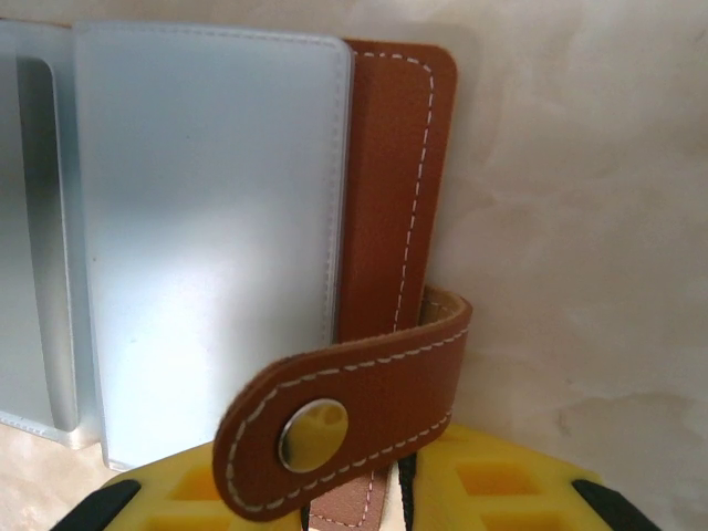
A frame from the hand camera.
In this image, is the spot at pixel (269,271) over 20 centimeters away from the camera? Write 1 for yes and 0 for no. 0
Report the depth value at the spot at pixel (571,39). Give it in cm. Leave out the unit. 6.8
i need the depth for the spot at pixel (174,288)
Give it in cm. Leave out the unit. 8.2
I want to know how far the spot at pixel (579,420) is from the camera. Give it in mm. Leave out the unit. 81
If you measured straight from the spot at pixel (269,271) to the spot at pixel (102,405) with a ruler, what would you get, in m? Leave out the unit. 0.056
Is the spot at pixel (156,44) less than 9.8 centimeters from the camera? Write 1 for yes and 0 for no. 1
